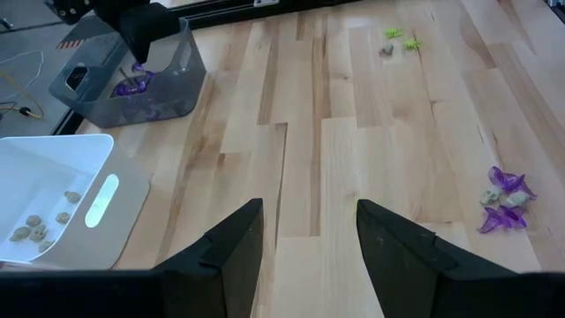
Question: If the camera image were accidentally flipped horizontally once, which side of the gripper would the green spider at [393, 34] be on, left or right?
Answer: left

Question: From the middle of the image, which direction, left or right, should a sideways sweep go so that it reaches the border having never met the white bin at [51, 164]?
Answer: right

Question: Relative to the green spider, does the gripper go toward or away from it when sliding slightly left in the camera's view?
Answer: away from

